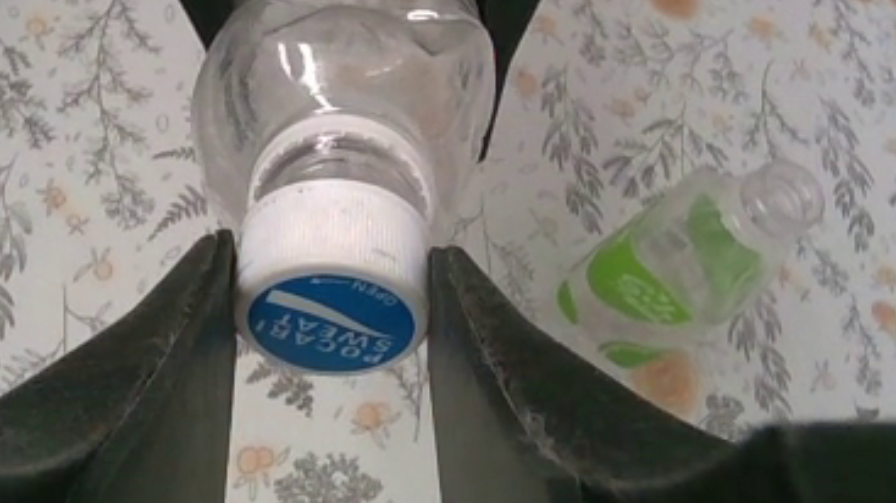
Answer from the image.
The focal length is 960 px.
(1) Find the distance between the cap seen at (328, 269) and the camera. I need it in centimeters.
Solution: 13.6 cm.
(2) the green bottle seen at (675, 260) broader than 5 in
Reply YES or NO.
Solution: NO
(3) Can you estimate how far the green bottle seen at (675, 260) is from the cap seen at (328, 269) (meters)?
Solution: Roughly 0.299 m.
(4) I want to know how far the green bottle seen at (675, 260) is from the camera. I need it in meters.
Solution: Its depth is about 0.399 m.
